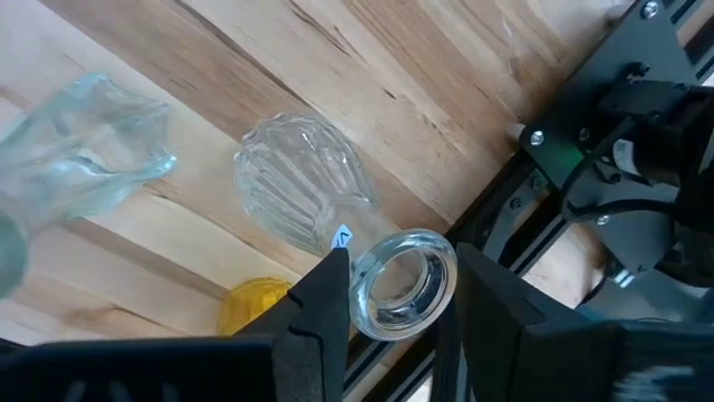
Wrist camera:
Which has the larger depth value, the spot at (102, 53) or the spot at (533, 41)?
Answer: spot at (533, 41)
When you look at this photo, can you tell me which of the two, the spot at (694, 92) or the spot at (482, 346), is positioned farther away from the camera that took it?
Answer: spot at (694, 92)
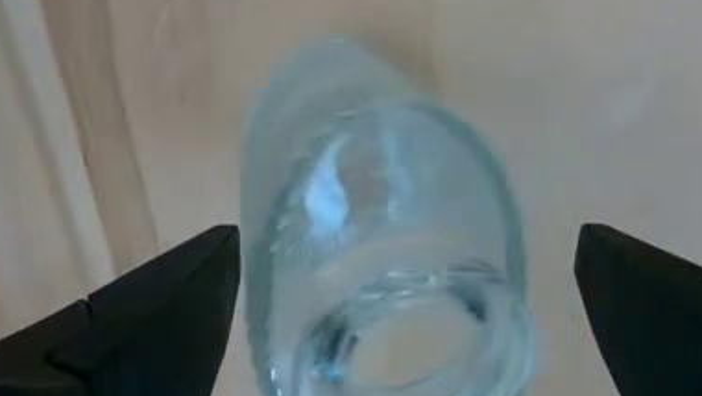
Which has the larger depth value, the spot at (575, 389) or the spot at (121, 352)?
Answer: spot at (575, 389)
When you look at this photo, can you tell me which of the two, the spot at (119, 306) or the spot at (98, 158), is positioned farther away from the camera that took it?
Answer: spot at (98, 158)
